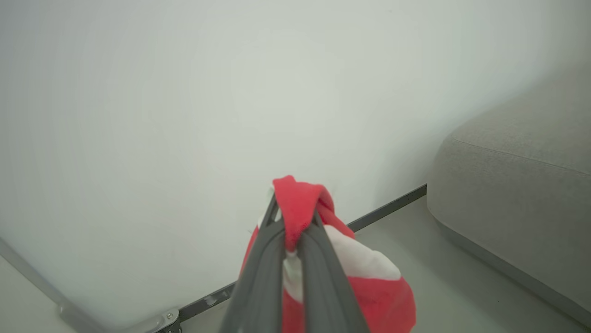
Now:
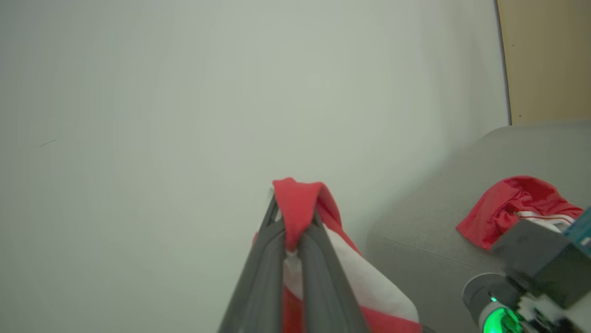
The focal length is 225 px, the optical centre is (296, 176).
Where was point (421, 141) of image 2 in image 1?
[515, 36]
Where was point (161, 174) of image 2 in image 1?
[168, 32]
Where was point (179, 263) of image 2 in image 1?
[198, 154]
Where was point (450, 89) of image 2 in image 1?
out of view
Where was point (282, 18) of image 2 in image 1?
out of view
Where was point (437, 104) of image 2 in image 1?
out of view
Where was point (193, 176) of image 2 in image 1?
[211, 41]
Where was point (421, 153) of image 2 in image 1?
[510, 54]
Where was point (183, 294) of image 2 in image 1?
[204, 191]
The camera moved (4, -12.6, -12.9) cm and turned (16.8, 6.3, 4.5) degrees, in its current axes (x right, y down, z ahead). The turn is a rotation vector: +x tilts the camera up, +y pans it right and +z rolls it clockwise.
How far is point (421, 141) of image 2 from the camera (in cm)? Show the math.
Same point in image 1: (515, 36)
Lens distortion: too large to triangulate
Depth by eye ≈ 101.7 cm
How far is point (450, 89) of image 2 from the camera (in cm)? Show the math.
Same point in image 1: out of view, so can't triangulate
Depth by eye ≈ 106.3 cm
